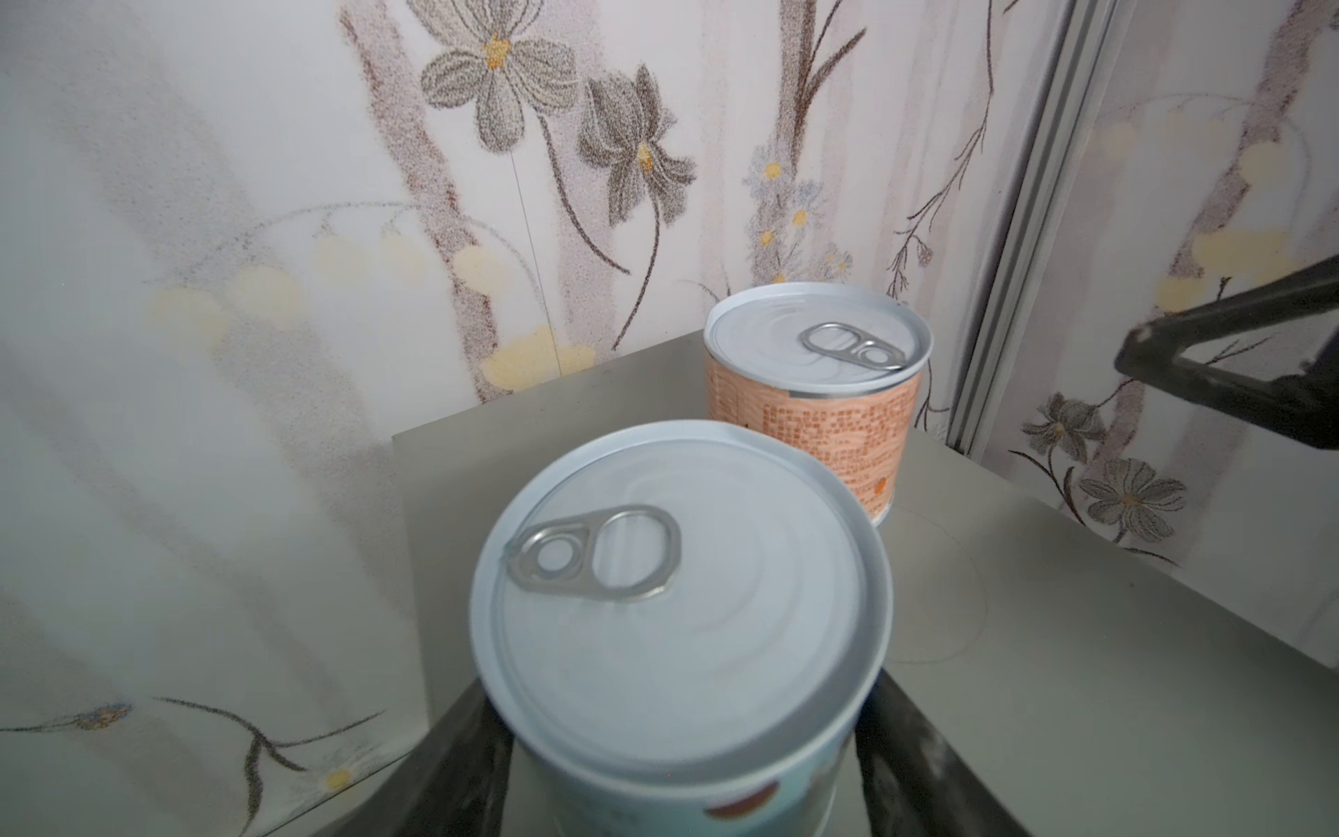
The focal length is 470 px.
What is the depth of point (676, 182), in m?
0.372
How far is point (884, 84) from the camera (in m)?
0.431
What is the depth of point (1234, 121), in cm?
43.3
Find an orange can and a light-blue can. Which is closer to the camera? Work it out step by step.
Orange can: pixel (816, 353), depth ~ 14.8 cm
Light-blue can: pixel (681, 597), depth ~ 7.8 cm
Compare the depths: 7.8 < 14.8
Closer to the camera: light-blue can
